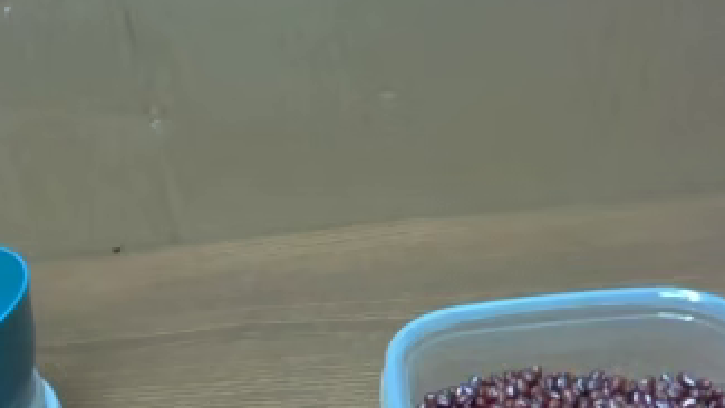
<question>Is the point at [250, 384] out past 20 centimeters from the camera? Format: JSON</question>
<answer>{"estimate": true}</answer>
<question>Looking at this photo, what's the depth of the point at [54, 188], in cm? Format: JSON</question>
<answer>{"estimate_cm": 61}</answer>
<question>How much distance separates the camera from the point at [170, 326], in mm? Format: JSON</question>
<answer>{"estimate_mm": 503}</answer>
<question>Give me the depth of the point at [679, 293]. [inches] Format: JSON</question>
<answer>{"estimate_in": 13}</answer>
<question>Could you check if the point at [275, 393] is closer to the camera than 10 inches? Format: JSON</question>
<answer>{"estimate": false}</answer>
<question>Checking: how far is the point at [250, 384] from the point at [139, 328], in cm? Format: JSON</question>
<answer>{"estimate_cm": 12}</answer>
